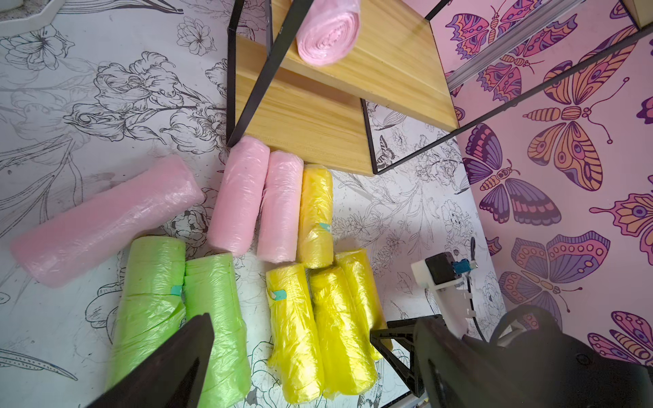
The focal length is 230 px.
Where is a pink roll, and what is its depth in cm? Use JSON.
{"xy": [62, 248], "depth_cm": 18.6}
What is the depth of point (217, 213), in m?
0.27
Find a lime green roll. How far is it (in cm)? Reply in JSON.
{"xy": [209, 281], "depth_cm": 23.0}
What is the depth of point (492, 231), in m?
0.68
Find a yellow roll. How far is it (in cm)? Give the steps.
Position in the image: (296, 359)
Edge pixels: (272, 338), (316, 330)
Apparent span = √((316 − 272)² + (338 − 330)²) = 45 px
True span ≈ 5.2 cm
Depth = focal length × true span ÷ apparent span = 230 × 5.2 ÷ 45 = 26.6 cm
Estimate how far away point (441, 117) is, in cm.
31.3
